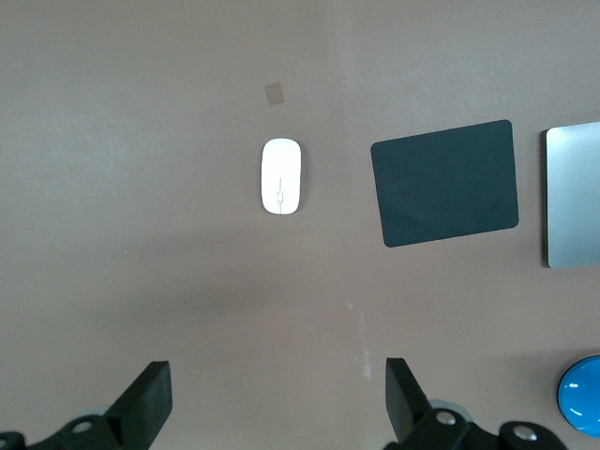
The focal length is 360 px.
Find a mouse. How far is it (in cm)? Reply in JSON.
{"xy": [279, 168], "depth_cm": 54.0}
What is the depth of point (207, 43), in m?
0.523
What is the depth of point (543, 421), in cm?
61.2
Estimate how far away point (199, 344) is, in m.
0.611
